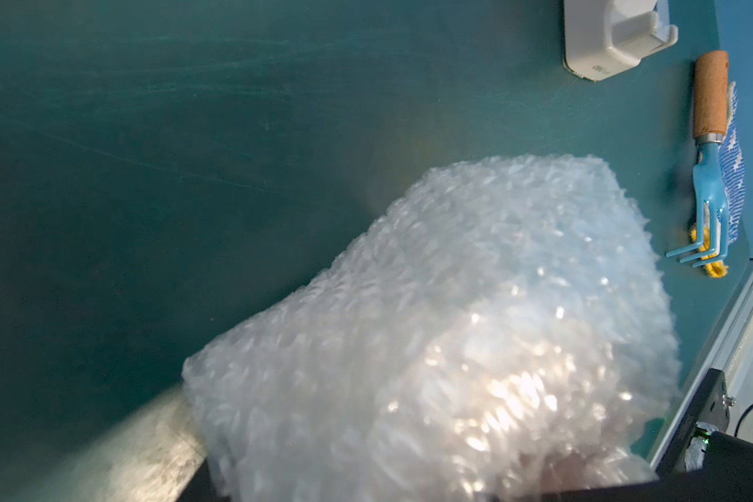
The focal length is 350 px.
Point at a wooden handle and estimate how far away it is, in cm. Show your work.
Position in the image: (714, 62)
Endpoints: (710, 133), (711, 52)
Apparent size = √((711 − 710)² + (133 − 52)²) = 81 px
Actual size ≈ 7.1 cm
Depth = focal length × actual size ÷ apparent size = 350 × 7.1 ÷ 81 = 30.7 cm
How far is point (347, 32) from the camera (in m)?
0.140
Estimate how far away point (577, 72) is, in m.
0.222
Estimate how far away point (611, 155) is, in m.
0.250
